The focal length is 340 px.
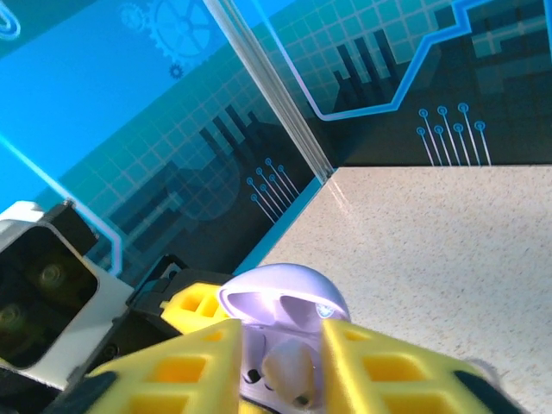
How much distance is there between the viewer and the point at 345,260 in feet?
2.11

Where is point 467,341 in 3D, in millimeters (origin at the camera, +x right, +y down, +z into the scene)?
(240, 164, 421)

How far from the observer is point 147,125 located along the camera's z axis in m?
0.69

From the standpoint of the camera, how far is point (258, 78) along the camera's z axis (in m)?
0.81

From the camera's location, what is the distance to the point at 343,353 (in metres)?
0.07

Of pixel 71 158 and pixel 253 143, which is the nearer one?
pixel 71 158

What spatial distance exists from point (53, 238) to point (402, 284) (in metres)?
0.51

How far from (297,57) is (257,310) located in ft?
2.39

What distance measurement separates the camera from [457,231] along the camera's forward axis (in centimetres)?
55.0

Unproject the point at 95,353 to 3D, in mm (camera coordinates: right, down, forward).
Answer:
(-82, 64, 150)

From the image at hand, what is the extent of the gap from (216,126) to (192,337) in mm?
743

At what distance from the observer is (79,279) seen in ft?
0.47

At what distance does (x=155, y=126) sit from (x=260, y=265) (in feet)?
1.24

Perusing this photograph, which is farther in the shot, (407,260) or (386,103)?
(386,103)

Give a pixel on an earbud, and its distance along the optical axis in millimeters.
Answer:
(285, 372), 95 millimeters

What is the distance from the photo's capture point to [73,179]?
61.9cm

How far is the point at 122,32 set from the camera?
643 millimetres

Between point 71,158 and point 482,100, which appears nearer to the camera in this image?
point 482,100
